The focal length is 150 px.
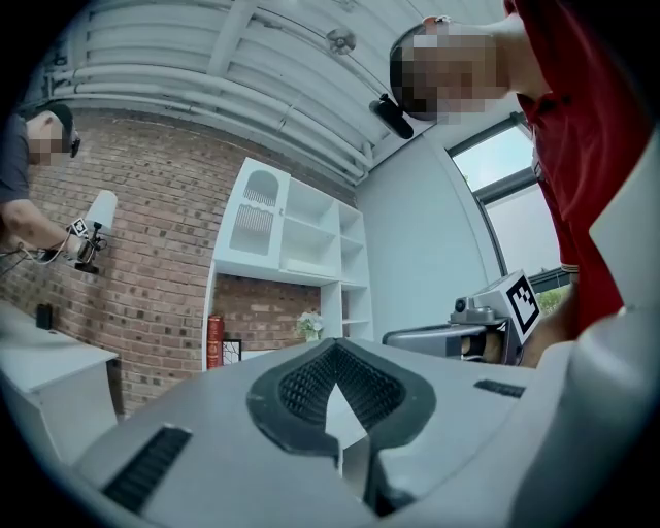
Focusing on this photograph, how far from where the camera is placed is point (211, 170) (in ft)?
2.92

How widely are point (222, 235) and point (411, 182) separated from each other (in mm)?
1552

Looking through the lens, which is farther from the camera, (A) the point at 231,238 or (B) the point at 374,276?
(B) the point at 374,276

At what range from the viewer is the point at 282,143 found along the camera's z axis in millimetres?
1198

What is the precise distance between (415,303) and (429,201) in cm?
85.3

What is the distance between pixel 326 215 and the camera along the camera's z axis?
122.0 centimetres

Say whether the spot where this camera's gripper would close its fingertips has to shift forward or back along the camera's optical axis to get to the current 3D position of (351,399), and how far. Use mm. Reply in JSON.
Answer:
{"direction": "back", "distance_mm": 28}

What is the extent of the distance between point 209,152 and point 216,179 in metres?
0.30

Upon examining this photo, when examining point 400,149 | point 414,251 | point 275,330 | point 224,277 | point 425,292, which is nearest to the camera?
point 224,277

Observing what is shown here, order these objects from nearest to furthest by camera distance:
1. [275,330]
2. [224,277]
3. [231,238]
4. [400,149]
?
1. [231,238]
2. [224,277]
3. [275,330]
4. [400,149]

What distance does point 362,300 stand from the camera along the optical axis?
114.7 cm

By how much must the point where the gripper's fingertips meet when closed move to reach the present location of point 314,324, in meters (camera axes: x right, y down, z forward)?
(-0.101, 0.280, 0.705)

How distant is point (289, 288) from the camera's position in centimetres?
107.9

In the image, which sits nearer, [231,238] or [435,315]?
[231,238]

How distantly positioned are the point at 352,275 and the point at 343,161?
1148 millimetres

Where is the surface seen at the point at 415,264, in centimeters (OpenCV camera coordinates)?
(67.6, 1.0, 116.6)

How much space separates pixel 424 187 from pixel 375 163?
0.68 m

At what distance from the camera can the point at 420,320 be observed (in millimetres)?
1052

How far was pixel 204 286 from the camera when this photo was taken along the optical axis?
75.0 centimetres

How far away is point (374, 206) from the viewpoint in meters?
1.60

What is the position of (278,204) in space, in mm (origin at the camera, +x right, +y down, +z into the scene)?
(-294, -331, 823)

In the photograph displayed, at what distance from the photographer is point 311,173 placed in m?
1.53

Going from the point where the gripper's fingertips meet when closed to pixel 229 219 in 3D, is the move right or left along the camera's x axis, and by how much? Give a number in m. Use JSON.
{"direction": "left", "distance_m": 0.482}

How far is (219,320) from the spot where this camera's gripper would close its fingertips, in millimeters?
689

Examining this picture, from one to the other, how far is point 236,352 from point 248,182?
36.75 inches

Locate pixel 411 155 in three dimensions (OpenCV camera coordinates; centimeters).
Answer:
(82.1, -110.0, 129.2)
